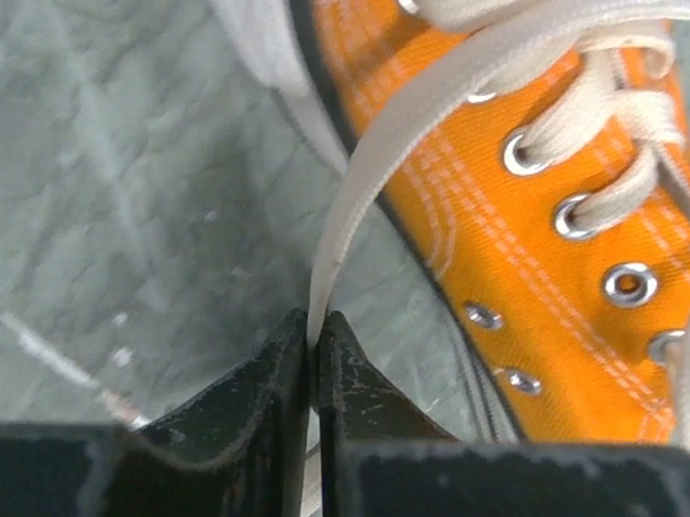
Relative to the end effector, the shoe located at <448, 22> falls on the right.
The sideways correction needed to align the end effector with the lowest eyelet located at <631, 283> is 2.4 inches right.
